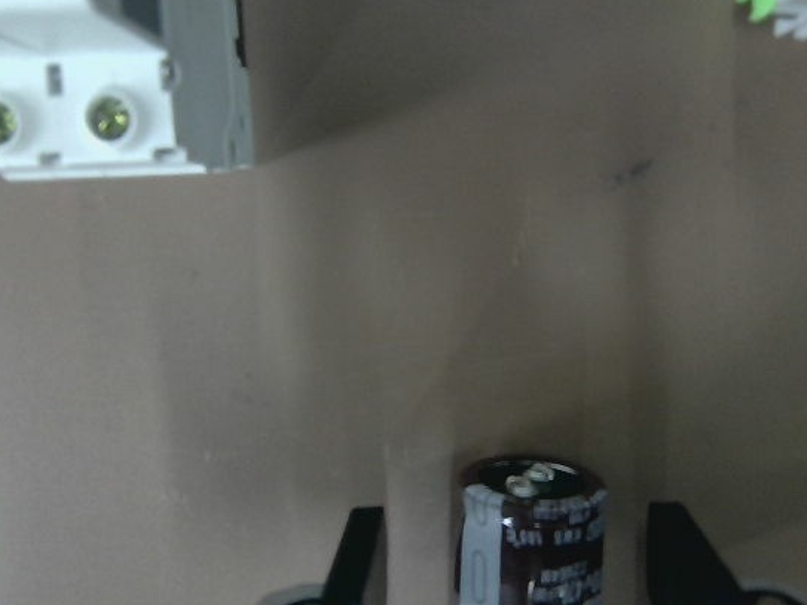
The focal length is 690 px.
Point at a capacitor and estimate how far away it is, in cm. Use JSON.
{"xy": [534, 510], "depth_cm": 12.8}
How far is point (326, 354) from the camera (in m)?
0.153
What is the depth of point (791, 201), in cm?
15.1
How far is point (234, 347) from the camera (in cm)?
15.2
